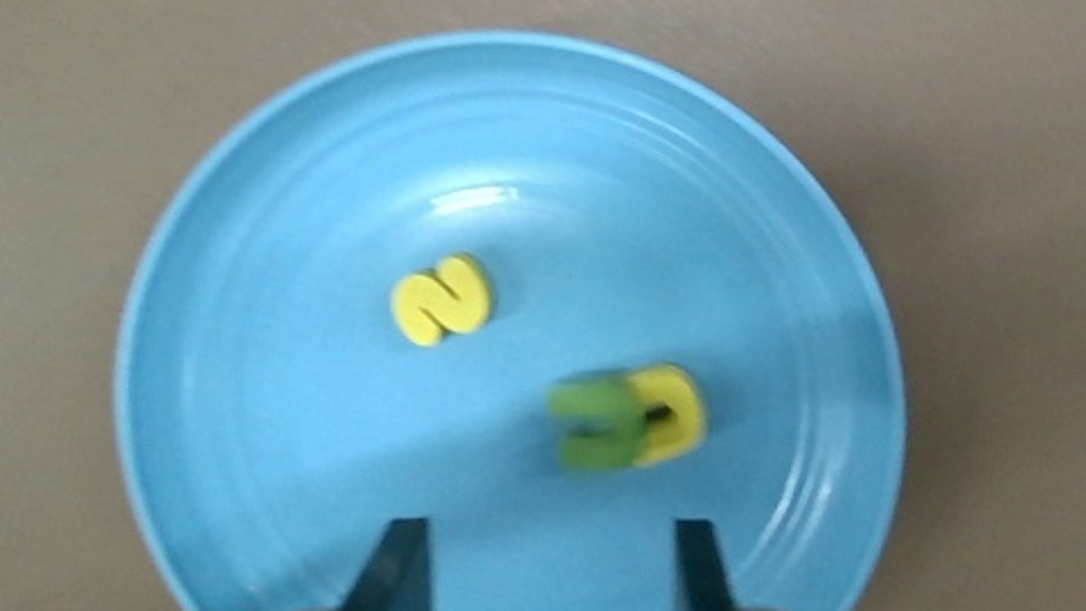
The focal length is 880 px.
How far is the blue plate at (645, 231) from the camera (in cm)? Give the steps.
Physical span ≈ 19.5 cm
Opposite edges: (118, 399), (900, 399)
Span in pixels = 900 - 118 = 782 px
Depth = focal length * physical span / span in pixels = 880 * 19.5 / 782 = 21.9 cm
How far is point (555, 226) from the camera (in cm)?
22.9
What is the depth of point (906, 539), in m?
0.24
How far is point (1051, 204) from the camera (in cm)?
22.7
